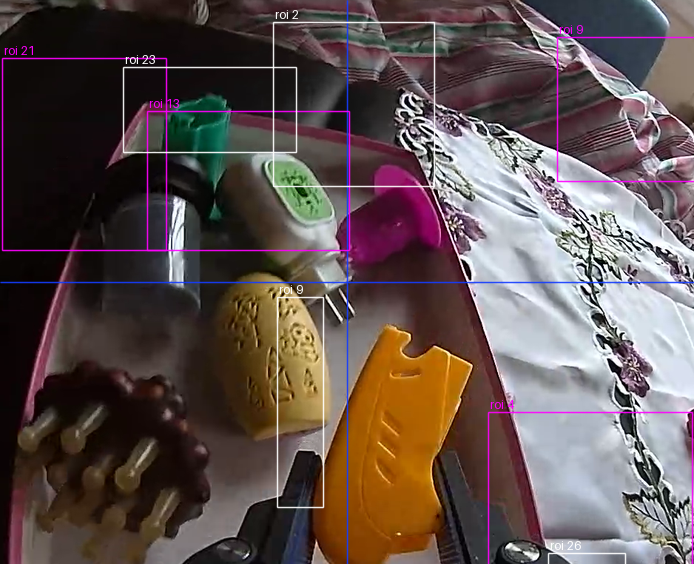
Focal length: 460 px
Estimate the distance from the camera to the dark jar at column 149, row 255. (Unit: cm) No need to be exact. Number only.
17

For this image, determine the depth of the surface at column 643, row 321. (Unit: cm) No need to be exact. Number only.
37

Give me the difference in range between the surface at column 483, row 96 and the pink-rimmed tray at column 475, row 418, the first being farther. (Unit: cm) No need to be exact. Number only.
45

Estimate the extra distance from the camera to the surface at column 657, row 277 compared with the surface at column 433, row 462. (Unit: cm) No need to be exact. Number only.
33

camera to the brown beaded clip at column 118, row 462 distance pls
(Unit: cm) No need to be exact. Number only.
11

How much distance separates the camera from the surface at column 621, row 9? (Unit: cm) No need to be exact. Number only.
78

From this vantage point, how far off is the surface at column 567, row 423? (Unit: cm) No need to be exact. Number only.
24

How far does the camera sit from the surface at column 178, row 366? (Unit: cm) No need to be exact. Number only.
18

